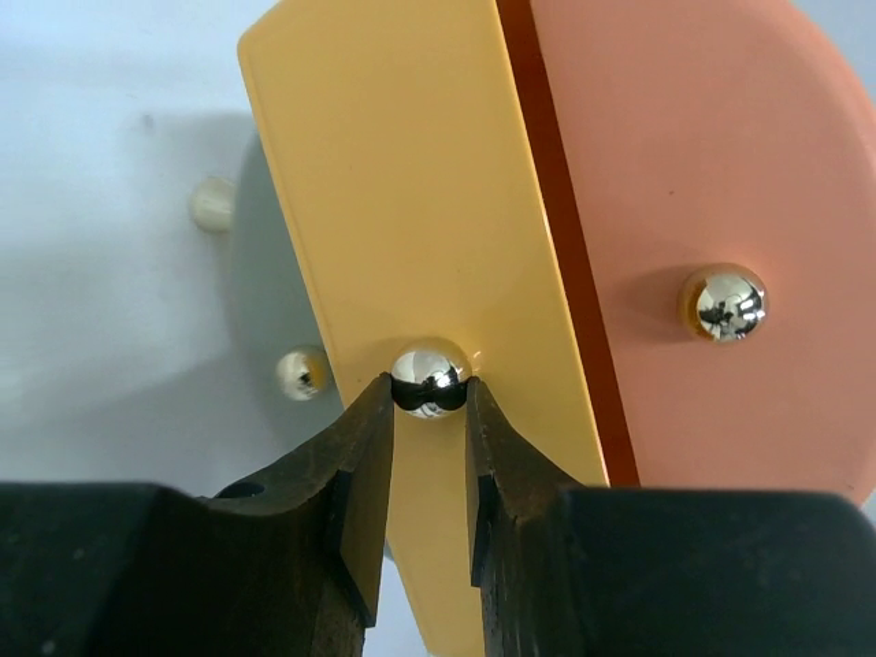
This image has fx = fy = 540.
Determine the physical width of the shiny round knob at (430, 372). 2.1 centimeters wide.
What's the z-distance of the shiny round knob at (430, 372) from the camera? Depth: 14.4 centimeters.
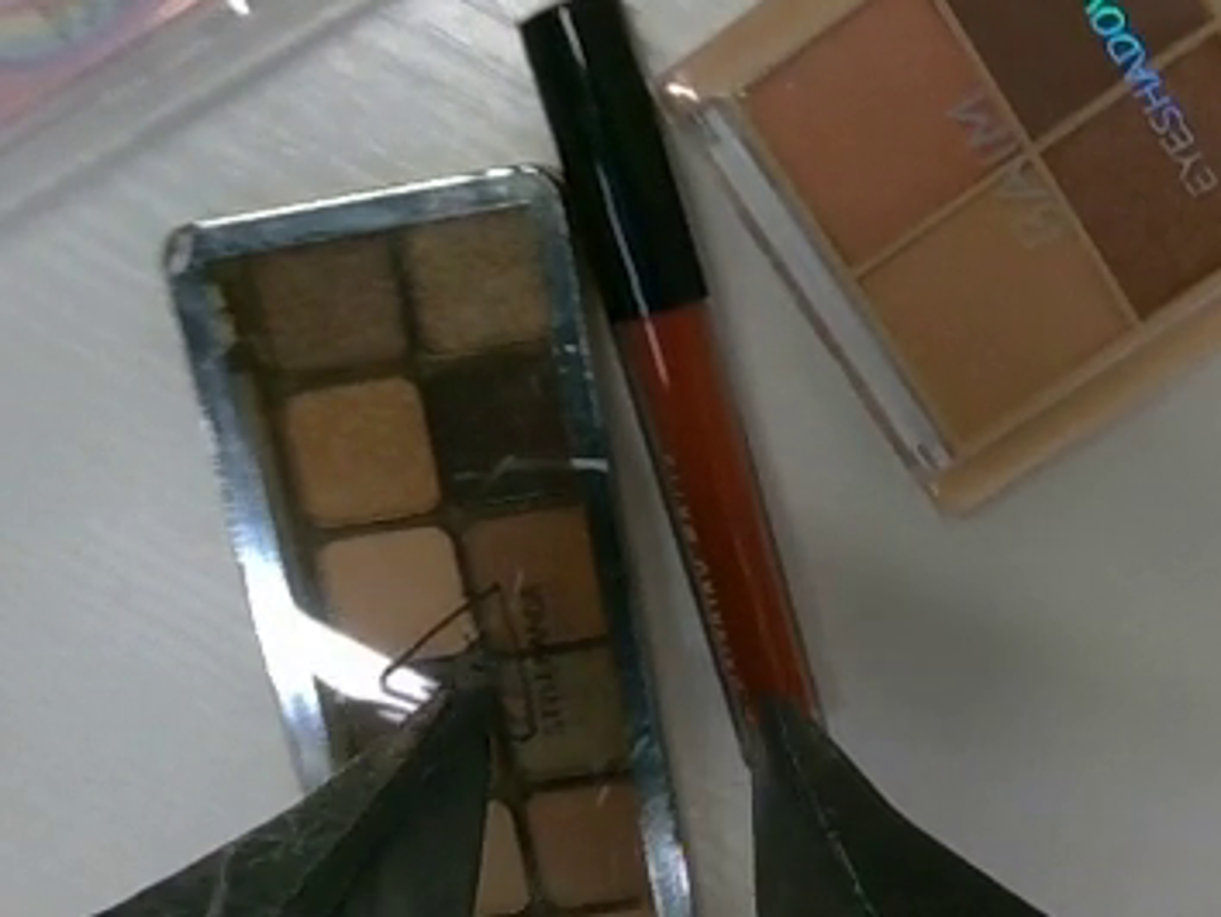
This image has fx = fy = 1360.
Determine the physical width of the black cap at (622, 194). 1.3 centimeters wide.
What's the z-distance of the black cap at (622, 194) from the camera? Depth: 16.7 centimeters.
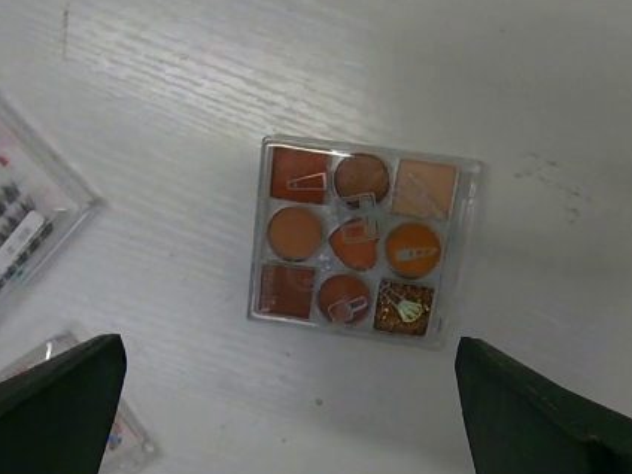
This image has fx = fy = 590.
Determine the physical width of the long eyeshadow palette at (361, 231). 7.3 centimeters wide.
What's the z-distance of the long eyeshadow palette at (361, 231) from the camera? Depth: 20.0 centimeters.
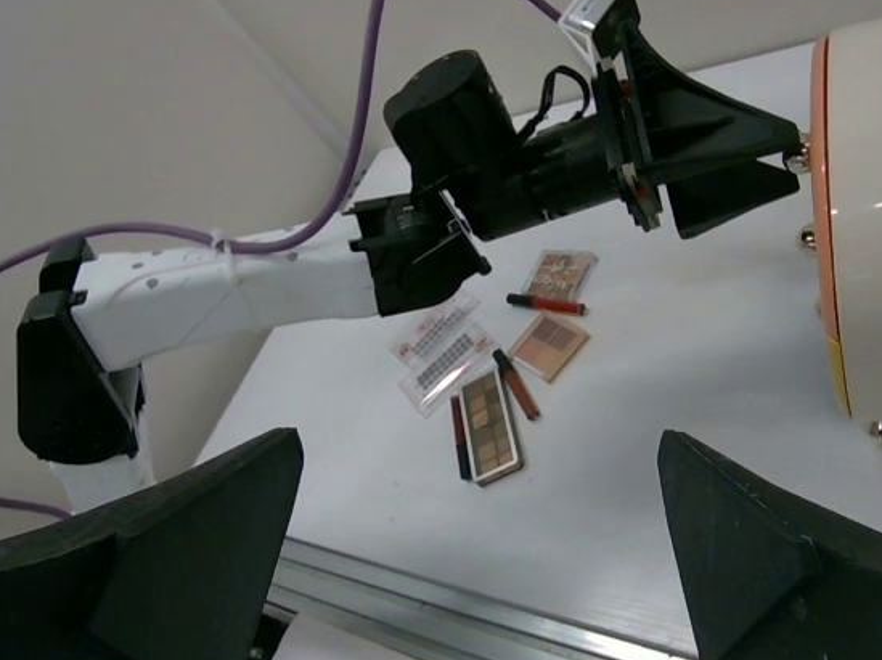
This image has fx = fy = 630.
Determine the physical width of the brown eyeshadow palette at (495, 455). 5.1 centimeters wide.
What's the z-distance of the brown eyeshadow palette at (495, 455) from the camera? Depth: 62.1 centimeters.
